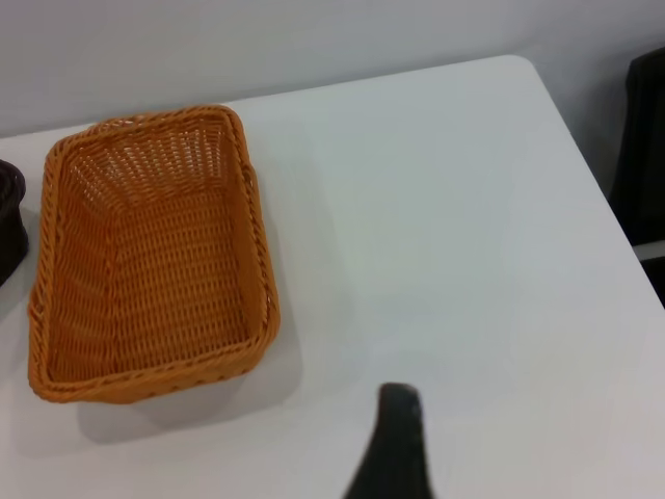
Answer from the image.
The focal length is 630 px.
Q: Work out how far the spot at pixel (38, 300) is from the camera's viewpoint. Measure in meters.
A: ~0.52 m
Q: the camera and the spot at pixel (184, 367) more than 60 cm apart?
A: Nope
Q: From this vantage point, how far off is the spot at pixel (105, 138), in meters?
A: ~0.64 m
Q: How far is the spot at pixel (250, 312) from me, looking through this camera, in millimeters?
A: ~550 mm
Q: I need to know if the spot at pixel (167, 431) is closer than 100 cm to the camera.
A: Yep
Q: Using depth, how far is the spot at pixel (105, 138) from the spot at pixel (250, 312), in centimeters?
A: ~25 cm
